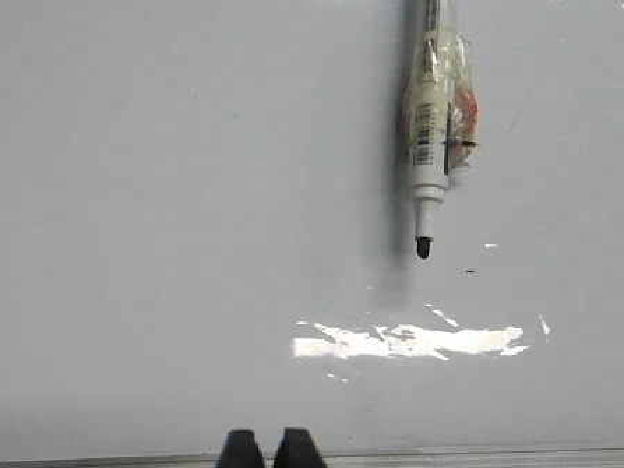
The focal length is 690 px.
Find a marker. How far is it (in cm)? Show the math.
Pixel: (429, 95)
Endpoints: (406, 115), (450, 118)
Apparent size = √((450 − 406)² + (118 − 115)²) = 44 px
True size ≈ 1.7 cm
Depth = focal length × true size / apparent size = 690 × 1.7 / 44 = 26.7 cm
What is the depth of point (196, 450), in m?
0.258
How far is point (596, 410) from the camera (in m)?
0.264
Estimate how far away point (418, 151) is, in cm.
25.2
